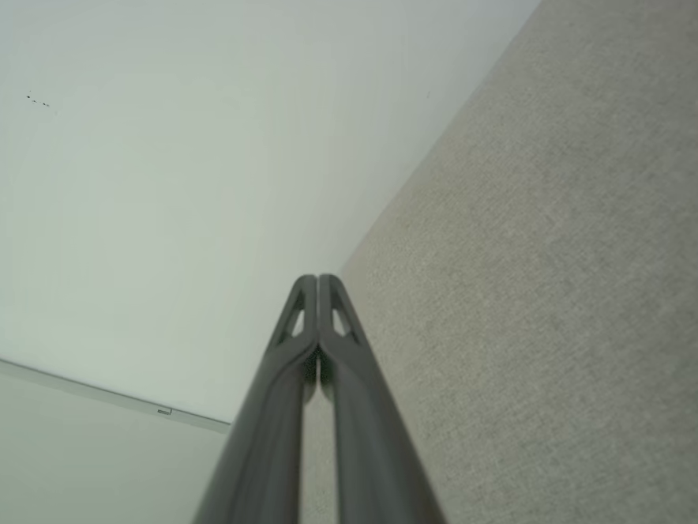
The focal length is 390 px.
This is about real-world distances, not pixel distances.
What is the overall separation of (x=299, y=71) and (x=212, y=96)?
5.37 inches

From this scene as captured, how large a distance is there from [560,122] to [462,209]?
8.7 cm

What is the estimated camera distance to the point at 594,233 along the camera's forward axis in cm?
20.2

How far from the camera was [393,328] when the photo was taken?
328 millimetres

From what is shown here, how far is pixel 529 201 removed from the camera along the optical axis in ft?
0.817

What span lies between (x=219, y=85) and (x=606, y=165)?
0.521 m

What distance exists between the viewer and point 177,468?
1.003m

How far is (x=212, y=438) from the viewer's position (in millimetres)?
1112

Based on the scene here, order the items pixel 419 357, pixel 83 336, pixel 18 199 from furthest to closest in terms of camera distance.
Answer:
pixel 83 336 > pixel 18 199 > pixel 419 357

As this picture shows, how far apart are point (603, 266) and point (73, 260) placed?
86.5cm

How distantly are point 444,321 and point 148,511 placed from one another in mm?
1020

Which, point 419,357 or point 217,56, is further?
point 217,56

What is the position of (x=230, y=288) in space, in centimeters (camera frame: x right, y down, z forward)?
(-24.7, 5.4, 78.5)

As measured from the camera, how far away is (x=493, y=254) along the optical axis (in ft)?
0.847

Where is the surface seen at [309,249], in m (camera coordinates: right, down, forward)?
(-0.075, -0.025, 0.731)

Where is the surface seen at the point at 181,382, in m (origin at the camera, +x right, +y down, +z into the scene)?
(-0.443, 0.317, 0.978)

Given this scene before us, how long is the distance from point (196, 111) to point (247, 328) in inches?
18.63

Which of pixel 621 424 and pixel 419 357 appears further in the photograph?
pixel 419 357

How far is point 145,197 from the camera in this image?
655 millimetres

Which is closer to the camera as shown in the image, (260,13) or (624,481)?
(624,481)

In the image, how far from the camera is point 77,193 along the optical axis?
25.28 inches

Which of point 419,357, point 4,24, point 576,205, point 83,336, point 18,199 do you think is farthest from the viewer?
point 83,336

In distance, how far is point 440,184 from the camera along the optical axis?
1.190ft
